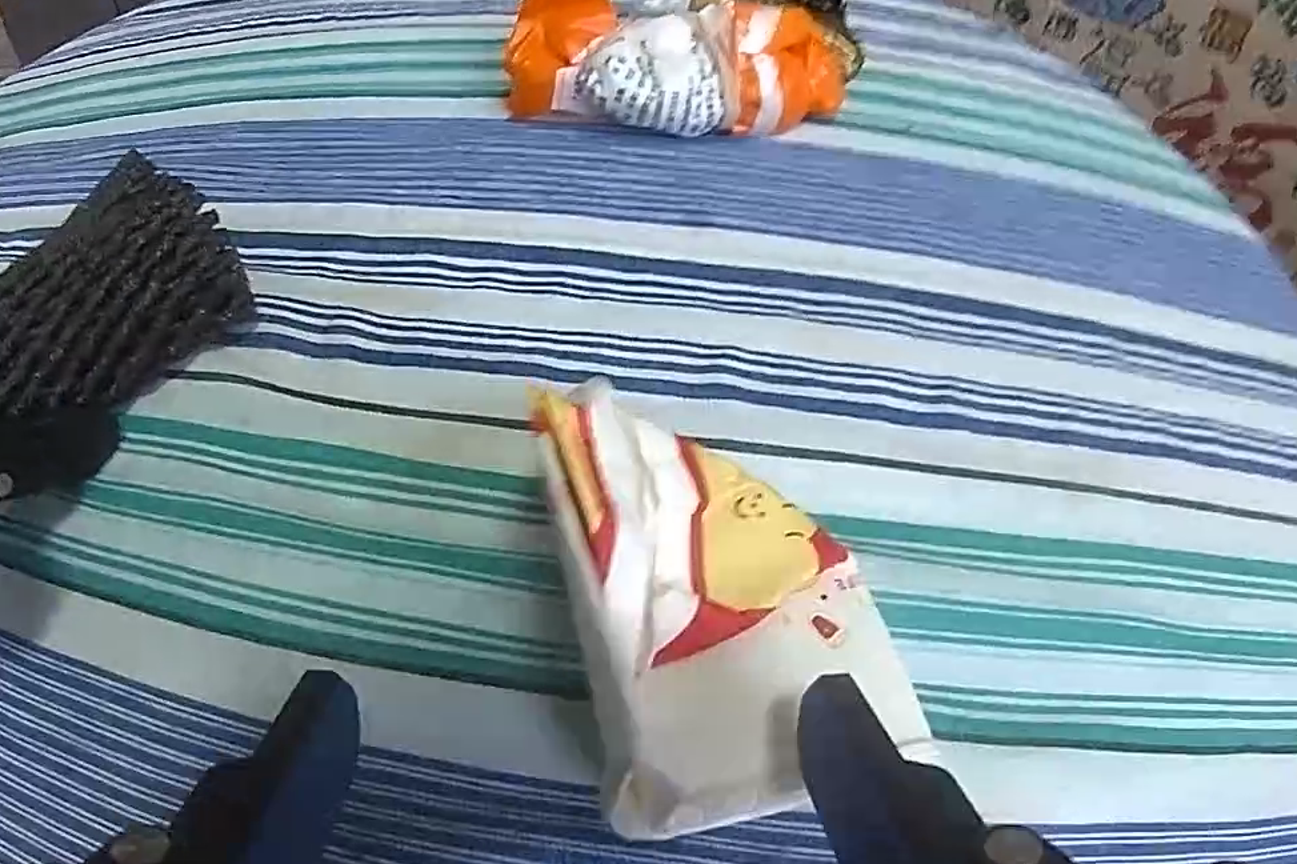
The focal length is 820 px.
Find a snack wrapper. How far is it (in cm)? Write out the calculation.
Location: (711, 598)
Endpoints: (574, 619), (856, 566)
Size in the image = √((856 − 574)² + (619 − 566)²) = 287 px
Physical size ≈ 4.6 cm
Depth = focal length × physical size / size in the image = 820 × 4.6 / 287 = 13.1 cm
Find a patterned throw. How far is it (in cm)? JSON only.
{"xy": [963, 315], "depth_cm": 18.8}
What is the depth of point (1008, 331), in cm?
18.5
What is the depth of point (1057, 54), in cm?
43.5
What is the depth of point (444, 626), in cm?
14.4
